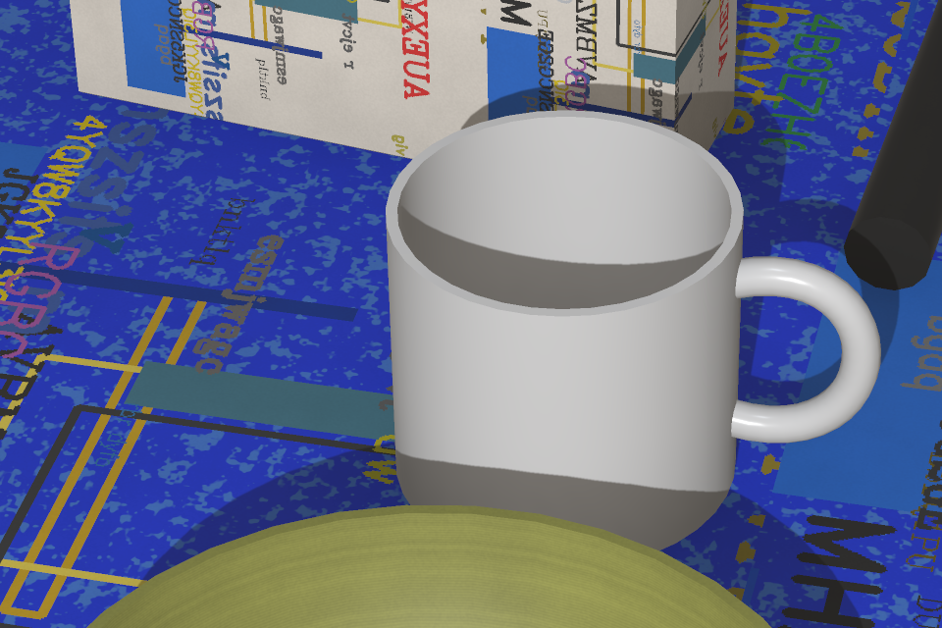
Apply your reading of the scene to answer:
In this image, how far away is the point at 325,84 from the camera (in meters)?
1.072

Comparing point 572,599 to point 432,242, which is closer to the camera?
point 572,599

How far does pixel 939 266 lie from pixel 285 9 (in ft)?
0.673

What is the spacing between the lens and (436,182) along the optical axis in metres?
0.942

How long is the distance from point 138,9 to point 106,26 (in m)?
0.014

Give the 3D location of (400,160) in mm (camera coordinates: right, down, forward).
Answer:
(-21, -46, 1077)

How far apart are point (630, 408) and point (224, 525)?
117mm

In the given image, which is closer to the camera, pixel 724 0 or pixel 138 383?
pixel 138 383

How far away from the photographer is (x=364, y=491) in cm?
95.4

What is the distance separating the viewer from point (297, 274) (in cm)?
103.2

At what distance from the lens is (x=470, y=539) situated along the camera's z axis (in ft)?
2.804

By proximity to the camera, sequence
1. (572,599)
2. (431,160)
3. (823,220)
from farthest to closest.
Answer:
(823,220), (431,160), (572,599)

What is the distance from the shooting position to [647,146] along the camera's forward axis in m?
0.947

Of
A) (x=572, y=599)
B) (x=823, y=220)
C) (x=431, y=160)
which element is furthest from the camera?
(x=823, y=220)

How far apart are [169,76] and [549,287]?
17.0 centimetres

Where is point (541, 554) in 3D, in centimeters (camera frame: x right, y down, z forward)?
(1.7, 5.7, 85.2)

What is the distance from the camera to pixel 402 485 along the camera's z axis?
3.119 feet

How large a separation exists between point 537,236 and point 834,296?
98 millimetres

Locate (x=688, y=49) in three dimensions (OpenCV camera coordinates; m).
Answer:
(0.062, -0.075, 1.032)

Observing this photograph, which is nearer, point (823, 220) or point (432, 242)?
point (432, 242)

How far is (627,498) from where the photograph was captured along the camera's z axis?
916mm

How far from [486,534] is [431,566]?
0.016 meters

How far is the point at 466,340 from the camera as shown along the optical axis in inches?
35.14
